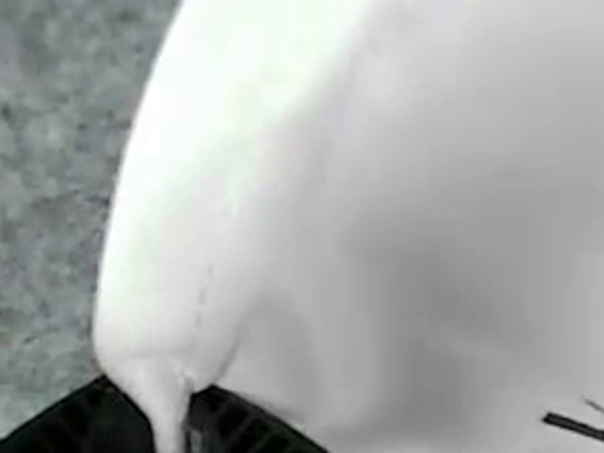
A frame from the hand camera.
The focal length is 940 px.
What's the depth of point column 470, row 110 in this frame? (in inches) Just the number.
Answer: 3.7
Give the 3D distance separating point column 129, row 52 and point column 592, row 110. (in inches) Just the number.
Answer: 1.7
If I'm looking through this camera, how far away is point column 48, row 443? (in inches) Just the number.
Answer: 4.1
